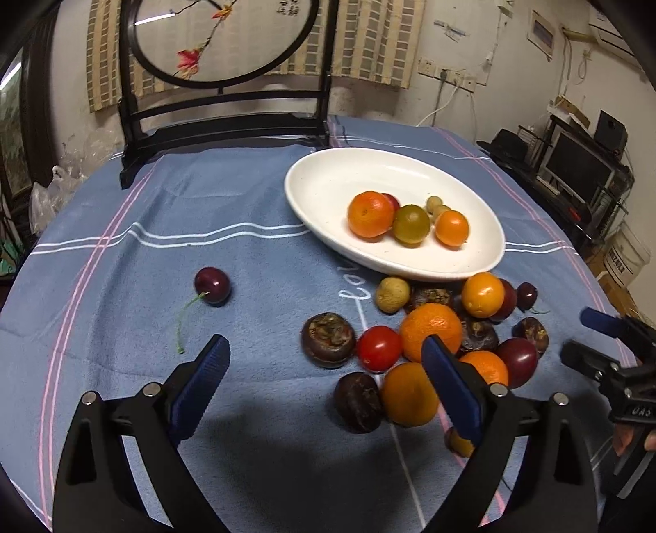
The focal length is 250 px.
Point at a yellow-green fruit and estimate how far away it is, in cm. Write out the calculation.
Pixel: (392, 293)
Opposite edges: (378, 307), (405, 280)
Size in the image = √((405 - 378)² + (307 - 280)²) = 38 px
Real size ≈ 2.8 cm
Depth = focal length × real size / size in the image = 250 × 2.8 / 38 = 18.4 cm
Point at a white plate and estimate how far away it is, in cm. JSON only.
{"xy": [322, 182], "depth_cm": 29.7}
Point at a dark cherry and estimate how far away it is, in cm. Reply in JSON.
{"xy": [210, 280], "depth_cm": 17.0}
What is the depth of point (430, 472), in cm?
10.7
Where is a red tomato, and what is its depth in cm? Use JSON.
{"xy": [379, 348], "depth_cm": 14.5}
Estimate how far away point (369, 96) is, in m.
0.907
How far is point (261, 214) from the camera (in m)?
0.257
